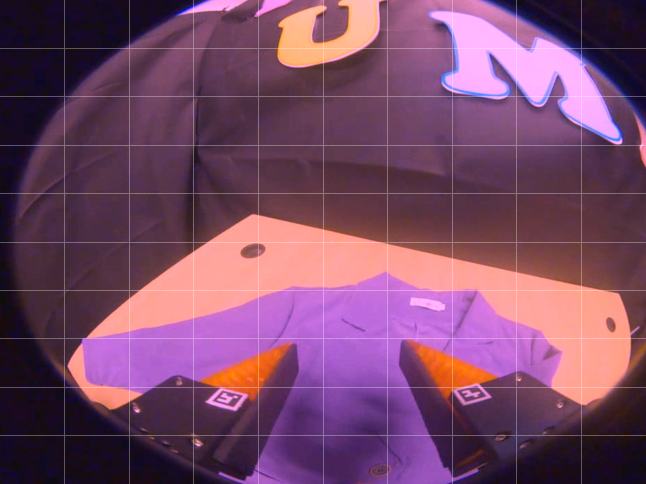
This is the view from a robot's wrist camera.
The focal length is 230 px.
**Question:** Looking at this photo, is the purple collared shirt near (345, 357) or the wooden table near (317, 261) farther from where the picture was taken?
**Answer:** the wooden table

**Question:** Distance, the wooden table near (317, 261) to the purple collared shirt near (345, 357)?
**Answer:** Close to 221 mm.

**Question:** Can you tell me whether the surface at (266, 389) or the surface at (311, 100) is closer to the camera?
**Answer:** The surface at (266, 389), I think.

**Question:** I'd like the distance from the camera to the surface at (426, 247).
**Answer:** About 400 mm.

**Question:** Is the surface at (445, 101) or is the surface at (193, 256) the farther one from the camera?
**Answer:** The surface at (193, 256) is the more distant one.

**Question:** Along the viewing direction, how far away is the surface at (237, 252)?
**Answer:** It's about 465 mm away.

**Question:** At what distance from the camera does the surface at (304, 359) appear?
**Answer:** Its depth is about 228 mm.

